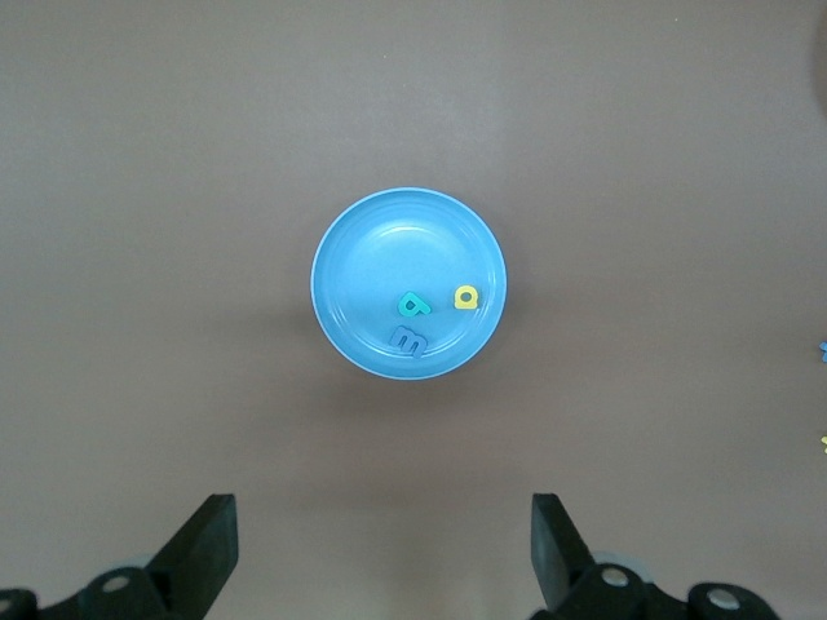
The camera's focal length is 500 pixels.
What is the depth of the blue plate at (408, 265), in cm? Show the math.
Actual size ≈ 19.8 cm
Opposite edges: (312, 283), (505, 283)
Apparent size = 505 - 312 = 193 px
Depth = focal length × actual size / apparent size = 500 × 19.8 / 193 = 51.3 cm
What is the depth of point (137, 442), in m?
0.56
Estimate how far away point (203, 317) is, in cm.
53.4
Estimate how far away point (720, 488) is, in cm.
59.4
